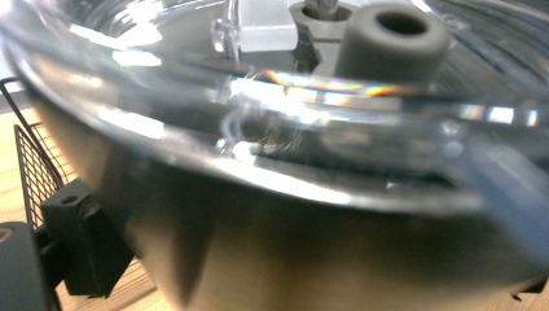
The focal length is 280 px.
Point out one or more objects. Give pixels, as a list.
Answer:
- grey rubber spout [395,39]

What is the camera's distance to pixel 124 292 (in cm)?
22.9

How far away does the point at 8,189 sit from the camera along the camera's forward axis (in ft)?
0.968

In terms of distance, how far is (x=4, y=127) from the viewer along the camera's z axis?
0.370 meters

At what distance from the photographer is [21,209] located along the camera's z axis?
0.278 meters

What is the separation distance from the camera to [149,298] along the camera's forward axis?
0.743 ft
